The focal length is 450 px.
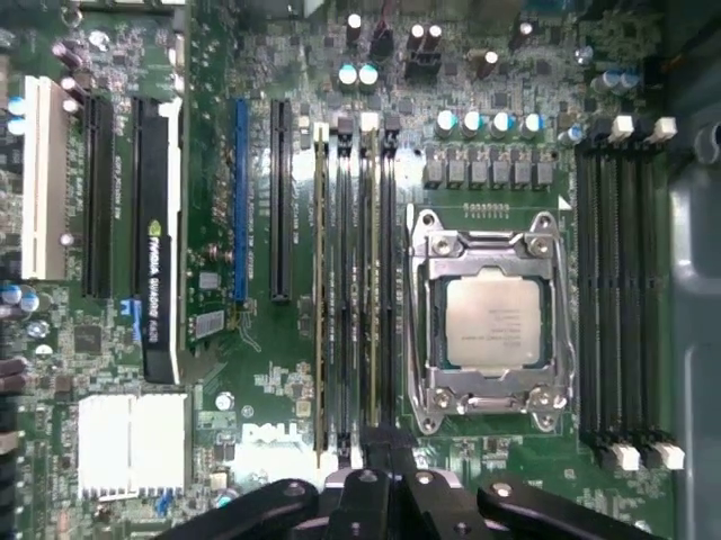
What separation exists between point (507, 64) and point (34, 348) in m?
0.255

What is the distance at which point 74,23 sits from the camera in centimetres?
20.2

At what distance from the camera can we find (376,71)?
210 mm

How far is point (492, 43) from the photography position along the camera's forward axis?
21.3cm

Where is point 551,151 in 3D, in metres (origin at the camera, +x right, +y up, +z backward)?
(0.093, 0.060, -0.213)

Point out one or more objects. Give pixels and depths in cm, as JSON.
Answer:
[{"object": "processor", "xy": [491, 323], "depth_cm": 20.1}, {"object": "motherboard", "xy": [225, 203], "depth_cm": 17.7}]

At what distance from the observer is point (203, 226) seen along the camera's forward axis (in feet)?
0.491

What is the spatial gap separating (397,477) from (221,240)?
0.107 meters

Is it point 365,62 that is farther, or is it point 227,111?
point 365,62

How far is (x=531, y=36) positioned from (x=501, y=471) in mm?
209

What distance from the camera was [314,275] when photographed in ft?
0.618

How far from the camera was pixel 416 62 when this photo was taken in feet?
0.655

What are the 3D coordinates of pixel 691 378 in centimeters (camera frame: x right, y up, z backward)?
(15.4, -4.7, -20.5)

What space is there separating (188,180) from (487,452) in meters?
0.173

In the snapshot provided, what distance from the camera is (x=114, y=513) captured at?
0.197 metres

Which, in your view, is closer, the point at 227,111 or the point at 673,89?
the point at 227,111

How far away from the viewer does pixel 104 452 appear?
188 mm
